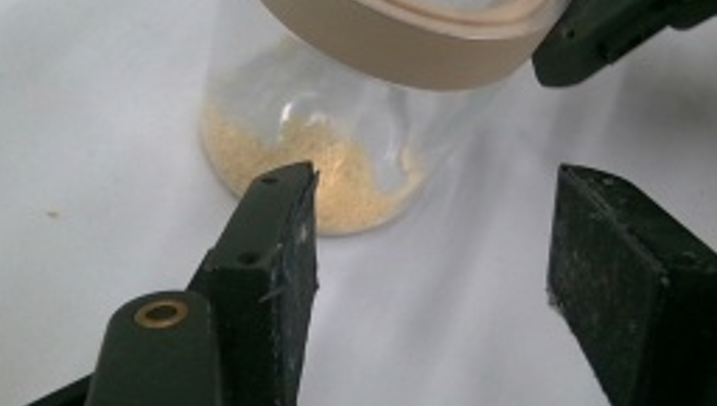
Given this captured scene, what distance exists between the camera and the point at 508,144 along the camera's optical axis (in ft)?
0.783

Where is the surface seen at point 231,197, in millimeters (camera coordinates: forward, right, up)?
(190, -39, 2)

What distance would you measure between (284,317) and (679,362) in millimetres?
51

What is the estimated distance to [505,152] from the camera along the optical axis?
23.6 cm

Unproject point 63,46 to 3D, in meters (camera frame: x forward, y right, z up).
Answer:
(0.198, -0.095, 0.050)

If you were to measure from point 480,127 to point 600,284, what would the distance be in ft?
0.513

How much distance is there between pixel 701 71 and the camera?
30.4 cm

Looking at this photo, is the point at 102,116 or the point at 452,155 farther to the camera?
the point at 452,155

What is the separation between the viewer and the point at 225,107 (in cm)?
19.4

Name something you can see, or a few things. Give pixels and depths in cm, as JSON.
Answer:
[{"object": "jar", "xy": [399, 23], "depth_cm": 13.4}]

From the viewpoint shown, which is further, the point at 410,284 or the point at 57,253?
the point at 410,284

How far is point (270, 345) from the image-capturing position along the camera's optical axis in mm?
75

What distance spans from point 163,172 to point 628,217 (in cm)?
14.2

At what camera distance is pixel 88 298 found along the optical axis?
0.163 metres

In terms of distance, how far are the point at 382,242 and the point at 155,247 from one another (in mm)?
70

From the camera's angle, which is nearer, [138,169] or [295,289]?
[295,289]

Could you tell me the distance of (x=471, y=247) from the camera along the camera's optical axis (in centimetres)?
20.9

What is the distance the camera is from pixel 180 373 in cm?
6.2
